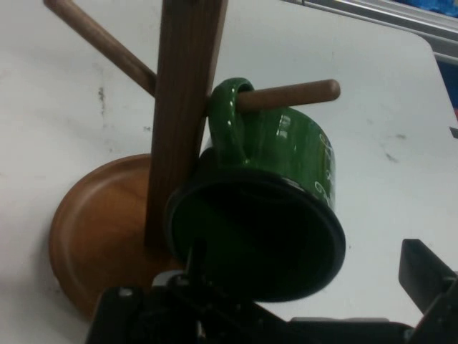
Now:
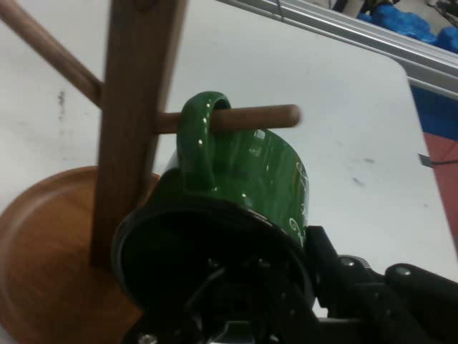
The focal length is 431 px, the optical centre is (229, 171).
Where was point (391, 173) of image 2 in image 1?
[423, 146]
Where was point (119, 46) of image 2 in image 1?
[172, 37]
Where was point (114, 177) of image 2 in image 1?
[167, 159]
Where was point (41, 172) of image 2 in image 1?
[90, 164]
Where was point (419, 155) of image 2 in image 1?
[450, 129]
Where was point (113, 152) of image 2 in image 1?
[167, 135]
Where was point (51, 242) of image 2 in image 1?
[107, 226]
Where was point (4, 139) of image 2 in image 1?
[54, 135]
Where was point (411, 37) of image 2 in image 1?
[434, 12]
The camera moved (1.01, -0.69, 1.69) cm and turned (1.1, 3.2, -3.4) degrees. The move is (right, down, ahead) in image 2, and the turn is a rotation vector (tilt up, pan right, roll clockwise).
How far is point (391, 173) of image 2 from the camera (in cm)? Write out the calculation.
Same point in image 1: (423, 146)
Lens distortion: small
With the camera's turn undone = (423, 146) rotated by (-1.1, -3.2, 3.4) degrees = (395, 165)
Shift in y = 165 - 173 = -8 px, too small to triangulate
Depth ~ 44.9 cm
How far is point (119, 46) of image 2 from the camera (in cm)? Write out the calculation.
Same point in image 1: (172, 37)
Lens distortion: small
With the camera's turn undone = (172, 37) rotated by (-1.1, -3.2, 3.4) degrees = (156, 41)
Shift in x = 156 - 119 = 37 px
Pixels from centre = 156 - 229 = -73 px
Depth = (focal length * move right - pixels from centre * move ahead) / shift = (431 * 1.01 - (-73) * 1.69) / 37 = (435.31 - (-123.37)) / 37 = 558.68 / 37 = 15.1 cm
